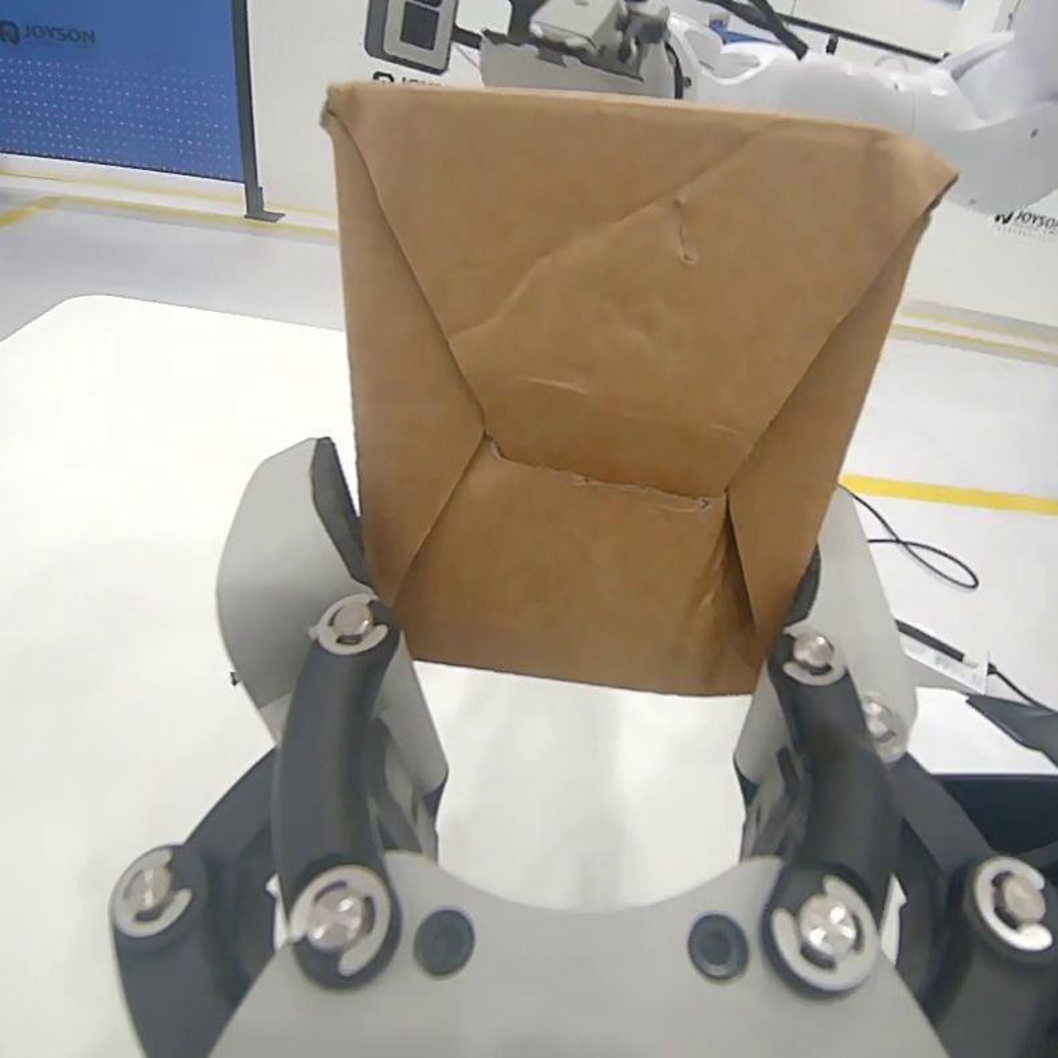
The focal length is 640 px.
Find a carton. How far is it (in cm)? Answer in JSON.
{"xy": [608, 339], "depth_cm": 8.6}
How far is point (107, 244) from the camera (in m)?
2.288
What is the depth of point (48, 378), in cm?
47.1
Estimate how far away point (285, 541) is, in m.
0.086
